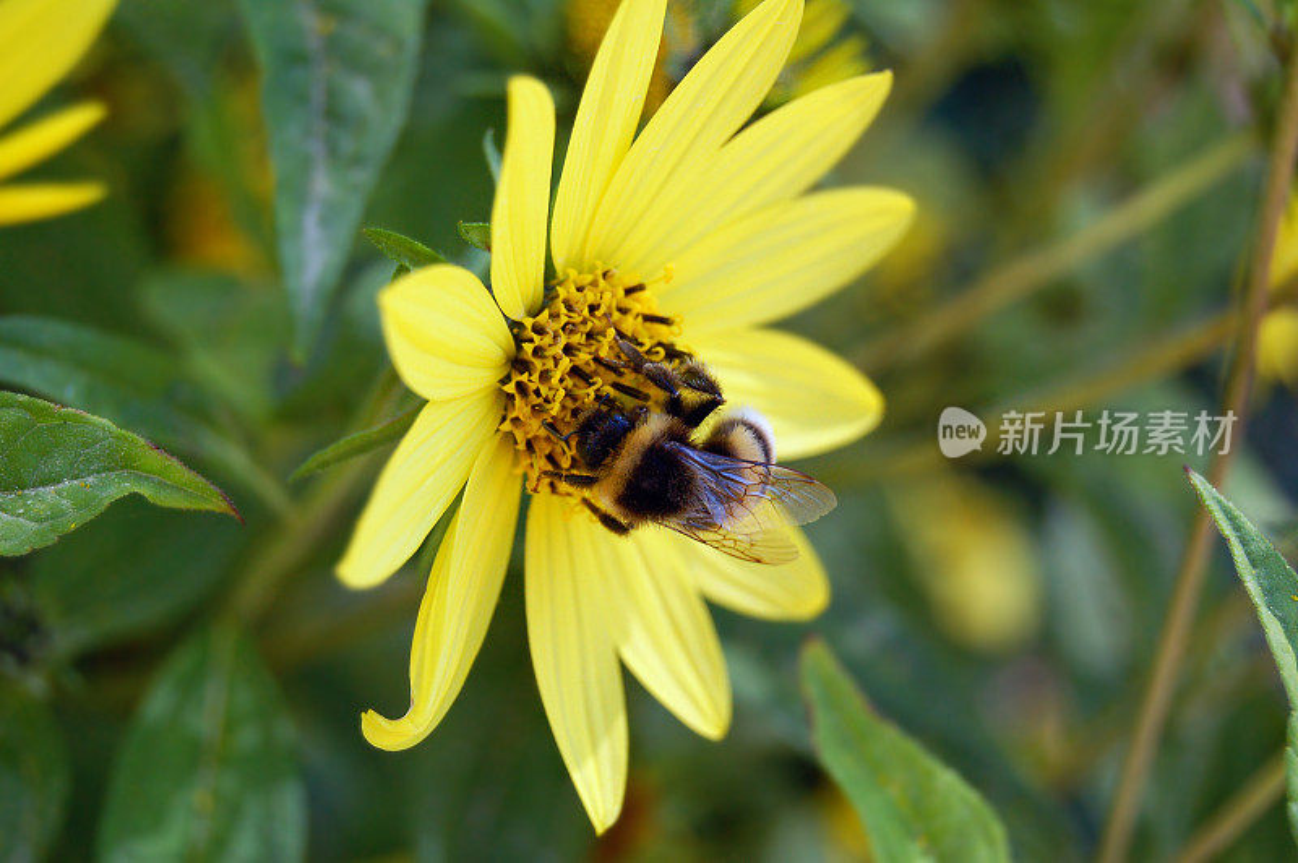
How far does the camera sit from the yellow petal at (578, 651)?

It's 14.0 cm away.

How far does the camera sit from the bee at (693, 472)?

It's 14.0 cm away.

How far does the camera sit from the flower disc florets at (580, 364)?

It's 14.0 cm away.

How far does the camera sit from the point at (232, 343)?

It's 16.4 cm away.

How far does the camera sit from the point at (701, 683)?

It's 14.5 cm away.

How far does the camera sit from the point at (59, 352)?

It's 13.5 cm away.

